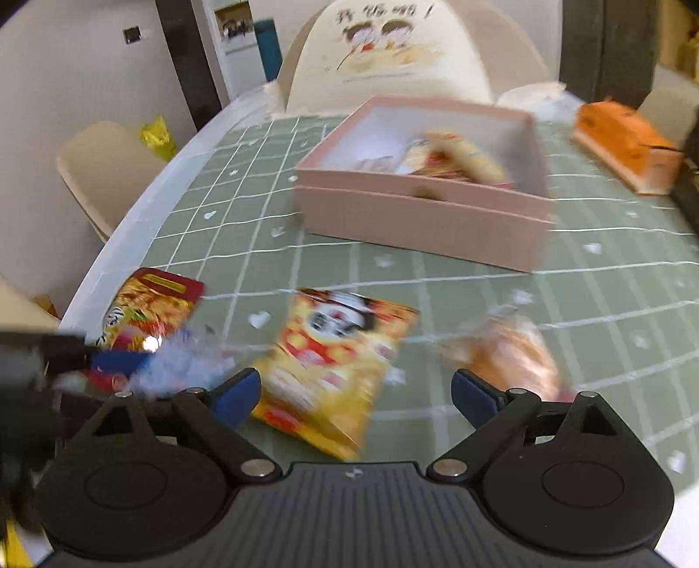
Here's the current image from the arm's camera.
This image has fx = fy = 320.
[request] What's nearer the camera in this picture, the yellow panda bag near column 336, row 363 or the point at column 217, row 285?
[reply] The yellow panda bag near column 336, row 363.
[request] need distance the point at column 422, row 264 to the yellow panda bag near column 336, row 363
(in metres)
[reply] 0.113 metres.
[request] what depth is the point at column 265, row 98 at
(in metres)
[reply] 0.681 metres.
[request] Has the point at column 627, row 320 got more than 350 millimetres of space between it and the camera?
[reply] No.
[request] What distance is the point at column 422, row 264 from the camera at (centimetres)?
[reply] 24.9 centimetres.
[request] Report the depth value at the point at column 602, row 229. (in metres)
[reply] 0.249 metres.
